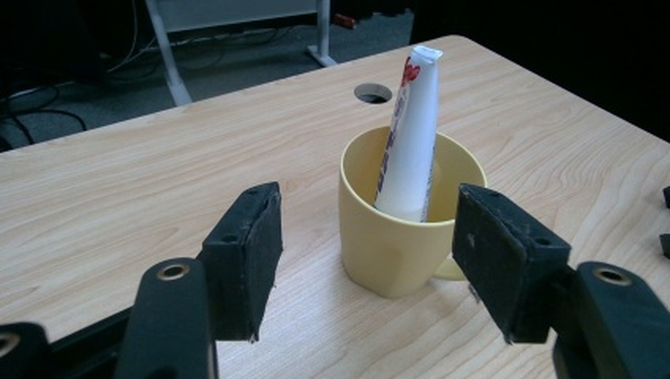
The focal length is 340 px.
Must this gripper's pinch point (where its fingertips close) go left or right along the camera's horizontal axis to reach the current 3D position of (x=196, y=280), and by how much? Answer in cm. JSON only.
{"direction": "left", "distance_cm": 3.5}

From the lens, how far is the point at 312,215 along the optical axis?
303 mm

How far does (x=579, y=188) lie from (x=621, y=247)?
0.231ft

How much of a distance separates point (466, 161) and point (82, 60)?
1.534 metres

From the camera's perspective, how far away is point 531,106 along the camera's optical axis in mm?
444

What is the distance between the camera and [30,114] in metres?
1.393

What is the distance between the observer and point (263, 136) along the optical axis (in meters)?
0.373

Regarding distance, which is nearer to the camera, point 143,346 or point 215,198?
point 143,346

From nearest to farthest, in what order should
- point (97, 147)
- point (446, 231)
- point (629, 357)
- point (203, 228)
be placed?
point (629, 357) → point (446, 231) → point (203, 228) → point (97, 147)

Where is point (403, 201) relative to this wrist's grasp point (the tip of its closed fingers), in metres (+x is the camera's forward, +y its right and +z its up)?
(0.093, 0.032, 0.001)

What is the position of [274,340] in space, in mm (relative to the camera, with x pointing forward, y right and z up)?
(230, -41, -101)

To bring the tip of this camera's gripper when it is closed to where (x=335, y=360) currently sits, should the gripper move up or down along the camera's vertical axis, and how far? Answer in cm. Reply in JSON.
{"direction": "down", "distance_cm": 10.4}

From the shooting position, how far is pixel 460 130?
40.0 cm

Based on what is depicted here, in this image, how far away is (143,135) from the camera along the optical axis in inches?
14.31

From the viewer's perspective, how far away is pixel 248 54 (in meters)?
1.825

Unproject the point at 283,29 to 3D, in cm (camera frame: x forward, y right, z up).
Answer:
(205.4, -31.1, 96.7)

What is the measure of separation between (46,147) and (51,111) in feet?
4.632

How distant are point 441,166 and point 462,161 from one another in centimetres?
1.9

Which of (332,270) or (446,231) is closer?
(446,231)

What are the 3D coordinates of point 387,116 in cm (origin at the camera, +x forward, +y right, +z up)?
(41.3, 6.3, 8.9)

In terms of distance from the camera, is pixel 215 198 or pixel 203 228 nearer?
pixel 203 228

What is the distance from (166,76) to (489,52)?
1.480 m

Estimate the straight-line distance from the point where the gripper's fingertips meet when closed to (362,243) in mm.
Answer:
102

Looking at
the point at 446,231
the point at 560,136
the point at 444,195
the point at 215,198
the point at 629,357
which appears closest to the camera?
the point at 629,357

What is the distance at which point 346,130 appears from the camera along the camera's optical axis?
0.389 meters

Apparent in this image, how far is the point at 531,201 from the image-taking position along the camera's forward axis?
329mm

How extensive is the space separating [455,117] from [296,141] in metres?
0.198
